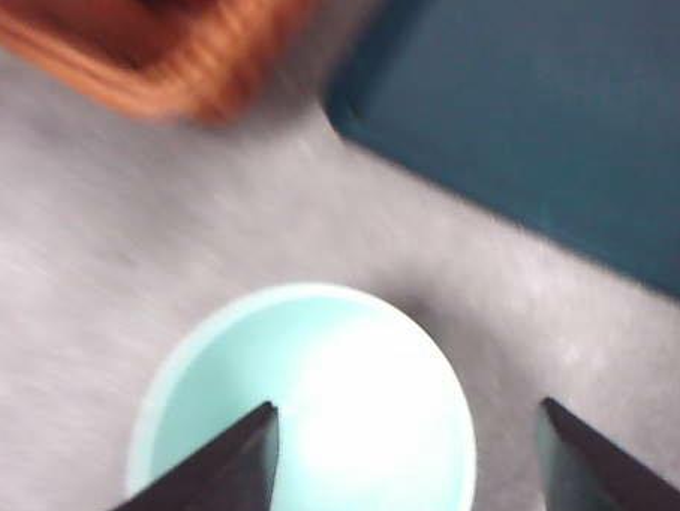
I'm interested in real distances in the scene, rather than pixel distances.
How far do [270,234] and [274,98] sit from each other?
0.076 metres

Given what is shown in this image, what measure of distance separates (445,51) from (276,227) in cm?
11.9

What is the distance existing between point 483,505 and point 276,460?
16.1cm

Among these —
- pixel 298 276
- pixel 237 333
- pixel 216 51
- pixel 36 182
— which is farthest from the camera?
pixel 36 182

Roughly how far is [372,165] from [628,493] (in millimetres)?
252

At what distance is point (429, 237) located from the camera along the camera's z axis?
11.85 inches

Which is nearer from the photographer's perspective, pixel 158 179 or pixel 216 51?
pixel 216 51

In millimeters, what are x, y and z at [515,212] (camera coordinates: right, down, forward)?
(76, -19, 287)

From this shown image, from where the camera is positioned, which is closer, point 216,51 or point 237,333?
point 237,333

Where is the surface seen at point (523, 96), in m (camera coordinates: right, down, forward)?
(0.085, -0.074, 0.308)

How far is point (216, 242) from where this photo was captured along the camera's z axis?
332mm

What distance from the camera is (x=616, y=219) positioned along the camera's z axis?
275 mm

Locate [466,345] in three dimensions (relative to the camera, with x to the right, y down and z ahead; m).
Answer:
(0.053, 0.038, 0.279)

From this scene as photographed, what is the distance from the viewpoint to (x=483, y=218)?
297mm

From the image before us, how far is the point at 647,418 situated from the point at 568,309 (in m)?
0.052

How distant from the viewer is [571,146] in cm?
29.3

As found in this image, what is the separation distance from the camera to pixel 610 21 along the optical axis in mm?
308

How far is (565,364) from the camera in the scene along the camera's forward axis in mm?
264

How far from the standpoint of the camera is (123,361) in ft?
1.060

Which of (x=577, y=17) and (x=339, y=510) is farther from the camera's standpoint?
(x=577, y=17)

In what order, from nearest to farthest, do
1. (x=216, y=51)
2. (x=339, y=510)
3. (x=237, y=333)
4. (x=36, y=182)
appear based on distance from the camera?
(x=237, y=333), (x=339, y=510), (x=216, y=51), (x=36, y=182)

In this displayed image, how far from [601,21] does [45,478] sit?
1.074ft

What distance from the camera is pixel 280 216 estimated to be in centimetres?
32.7
